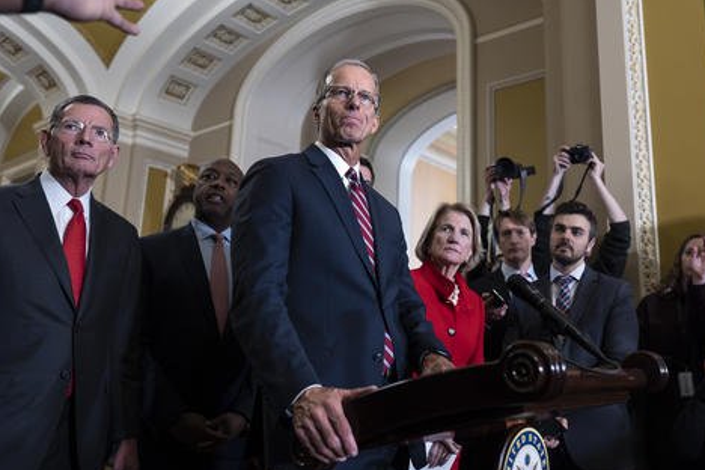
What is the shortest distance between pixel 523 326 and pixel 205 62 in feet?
20.6

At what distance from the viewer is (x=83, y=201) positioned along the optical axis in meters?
1.89

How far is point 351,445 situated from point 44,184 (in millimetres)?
1132

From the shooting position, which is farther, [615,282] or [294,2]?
[294,2]

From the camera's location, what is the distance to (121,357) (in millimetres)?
1894

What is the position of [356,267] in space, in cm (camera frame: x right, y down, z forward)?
(1, 6, 149)

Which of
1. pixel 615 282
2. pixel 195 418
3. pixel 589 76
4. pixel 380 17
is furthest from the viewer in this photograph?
pixel 380 17

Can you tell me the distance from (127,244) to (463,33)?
188 inches

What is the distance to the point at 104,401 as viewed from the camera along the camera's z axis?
5.82 feet

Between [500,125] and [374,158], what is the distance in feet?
10.1

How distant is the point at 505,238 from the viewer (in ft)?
9.72

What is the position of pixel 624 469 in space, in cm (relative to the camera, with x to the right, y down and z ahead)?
(81, 70, 223)

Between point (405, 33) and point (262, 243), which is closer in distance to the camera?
point (262, 243)

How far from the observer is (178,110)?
8383mm

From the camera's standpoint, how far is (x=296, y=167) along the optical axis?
1.54 m

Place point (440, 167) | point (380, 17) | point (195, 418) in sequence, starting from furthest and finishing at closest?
point (440, 167) > point (380, 17) > point (195, 418)

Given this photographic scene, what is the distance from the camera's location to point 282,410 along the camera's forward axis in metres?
1.26

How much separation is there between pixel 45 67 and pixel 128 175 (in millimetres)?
1407

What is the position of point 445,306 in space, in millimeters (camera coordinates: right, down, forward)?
(294, 226, 2385)

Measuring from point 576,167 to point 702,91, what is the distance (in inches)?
26.6

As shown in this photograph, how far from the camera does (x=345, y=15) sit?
7.09 meters

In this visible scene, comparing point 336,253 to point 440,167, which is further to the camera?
point 440,167

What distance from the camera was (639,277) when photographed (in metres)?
3.22
